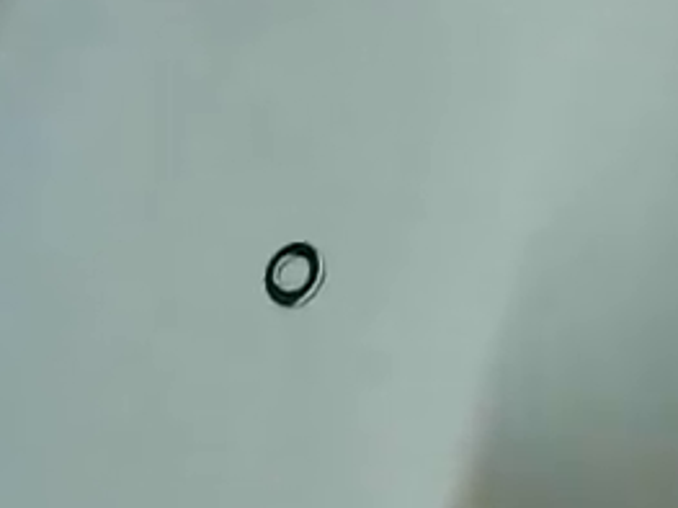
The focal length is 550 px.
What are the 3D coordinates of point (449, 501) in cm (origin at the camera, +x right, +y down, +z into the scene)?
(2.5, 6.0, 12.1)

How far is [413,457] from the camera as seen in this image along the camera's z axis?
12.9 cm

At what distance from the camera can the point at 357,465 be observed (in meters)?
0.133

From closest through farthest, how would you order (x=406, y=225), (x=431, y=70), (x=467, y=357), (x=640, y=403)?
(x=640, y=403), (x=467, y=357), (x=406, y=225), (x=431, y=70)

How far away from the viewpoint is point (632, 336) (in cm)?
11.9

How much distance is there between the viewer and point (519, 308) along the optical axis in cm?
13.3

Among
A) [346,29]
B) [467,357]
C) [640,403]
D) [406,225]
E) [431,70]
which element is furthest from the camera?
[346,29]

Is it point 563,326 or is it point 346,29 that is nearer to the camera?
point 563,326

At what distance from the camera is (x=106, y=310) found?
0.189 meters

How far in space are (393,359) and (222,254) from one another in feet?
0.227

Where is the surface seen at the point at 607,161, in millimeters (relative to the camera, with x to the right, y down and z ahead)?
(74, -28, 140)

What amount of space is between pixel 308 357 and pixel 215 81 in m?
0.126

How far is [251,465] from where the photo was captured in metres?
0.145

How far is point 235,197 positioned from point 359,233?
0.164ft

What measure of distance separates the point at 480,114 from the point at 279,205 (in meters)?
0.068

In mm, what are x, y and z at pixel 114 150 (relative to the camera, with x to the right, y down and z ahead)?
(-102, -46, 224)

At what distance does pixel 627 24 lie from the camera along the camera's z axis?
0.158 m

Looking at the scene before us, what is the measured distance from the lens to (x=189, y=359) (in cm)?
16.6

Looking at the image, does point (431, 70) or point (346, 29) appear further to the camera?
point (346, 29)

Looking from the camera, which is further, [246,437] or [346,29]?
[346,29]

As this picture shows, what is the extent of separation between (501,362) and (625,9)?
134 millimetres

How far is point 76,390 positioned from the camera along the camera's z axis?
0.599ft

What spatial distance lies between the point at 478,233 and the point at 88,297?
0.147 m
